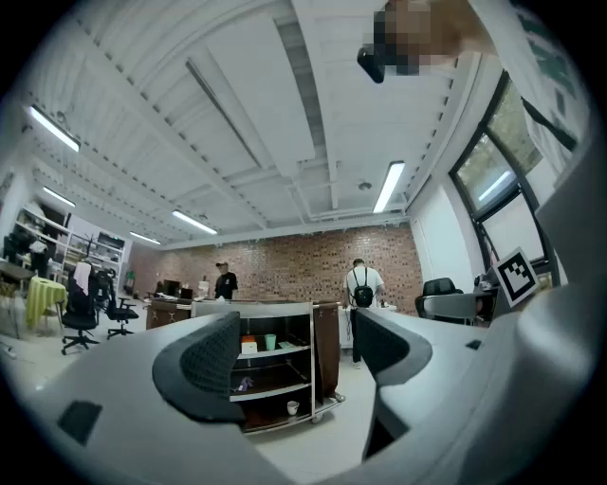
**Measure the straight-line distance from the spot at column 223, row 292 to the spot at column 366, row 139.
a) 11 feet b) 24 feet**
a) 11 feet

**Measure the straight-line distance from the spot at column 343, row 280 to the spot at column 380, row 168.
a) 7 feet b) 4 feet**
a) 7 feet

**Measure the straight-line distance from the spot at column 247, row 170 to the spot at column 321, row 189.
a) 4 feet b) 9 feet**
a) 4 feet

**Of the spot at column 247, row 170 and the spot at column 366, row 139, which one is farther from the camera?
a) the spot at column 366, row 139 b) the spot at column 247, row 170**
b) the spot at column 247, row 170

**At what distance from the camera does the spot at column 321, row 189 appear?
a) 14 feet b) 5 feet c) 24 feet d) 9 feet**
d) 9 feet

